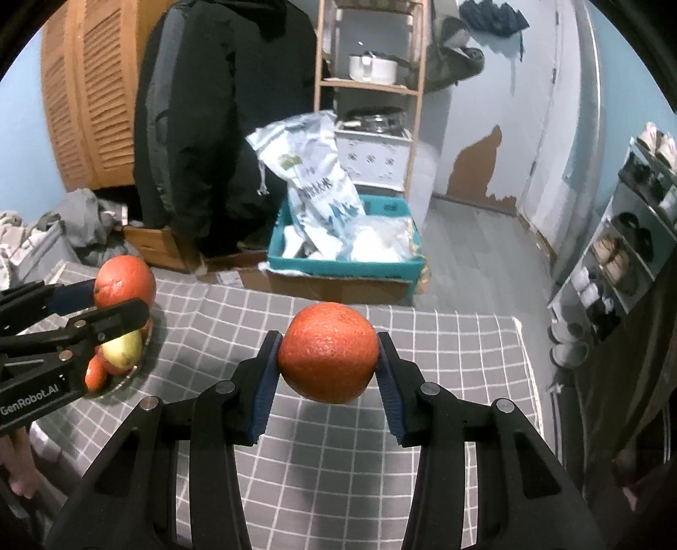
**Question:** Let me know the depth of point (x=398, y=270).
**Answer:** 22.1 in

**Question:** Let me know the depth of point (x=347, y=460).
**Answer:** 10.8 in

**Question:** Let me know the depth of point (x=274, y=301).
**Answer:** 16.8 in

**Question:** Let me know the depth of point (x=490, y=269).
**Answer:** 42.9 in

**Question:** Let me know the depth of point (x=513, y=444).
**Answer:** 1.7 in

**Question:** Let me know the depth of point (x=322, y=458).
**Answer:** 10.8 in

